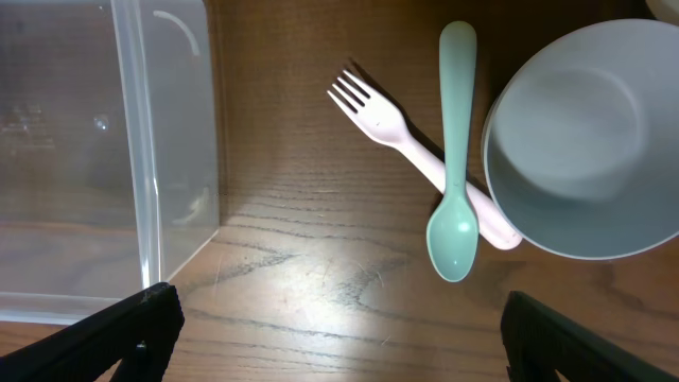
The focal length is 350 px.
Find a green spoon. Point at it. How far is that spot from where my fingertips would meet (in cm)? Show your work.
Where the fingertips would meet: pixel (335, 316), depth ~ 9.5 cm
Green spoon: pixel (453, 222), depth ~ 22.7 cm
Ahead = object depth - fingertip depth = 22.7 - 9.5 = 13.2 cm
Right of the fingertips ~ 7.8 cm
Down from the fingertips ~ -1.3 cm
Straight-line distance = sqrt(ahead**2 + right**2 + down**2) = sqrt(13.2**2 + 7.8**2 + (-1.3)**2) = 15.4 cm
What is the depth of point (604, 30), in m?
0.16
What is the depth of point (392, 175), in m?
0.23
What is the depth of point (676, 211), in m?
0.18
